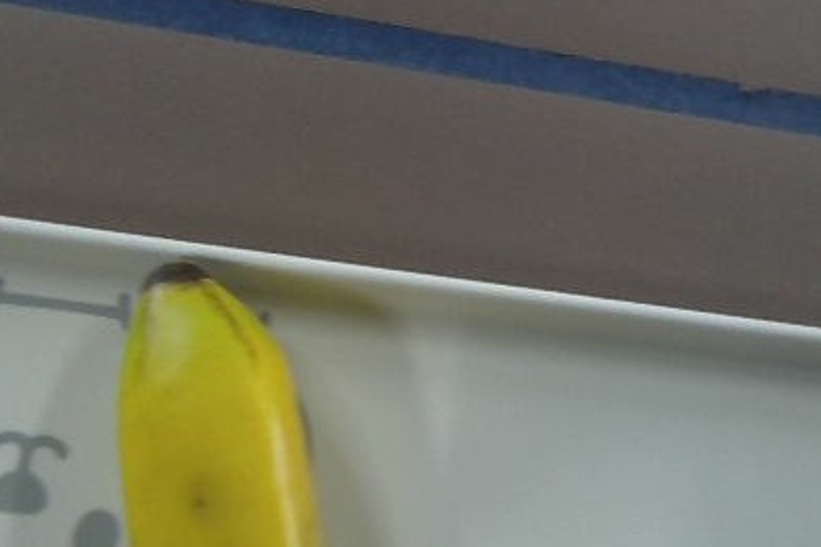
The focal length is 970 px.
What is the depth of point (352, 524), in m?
0.202
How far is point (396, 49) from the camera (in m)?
0.223
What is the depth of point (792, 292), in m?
0.226
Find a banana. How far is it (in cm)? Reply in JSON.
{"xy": [218, 487], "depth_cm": 16.8}
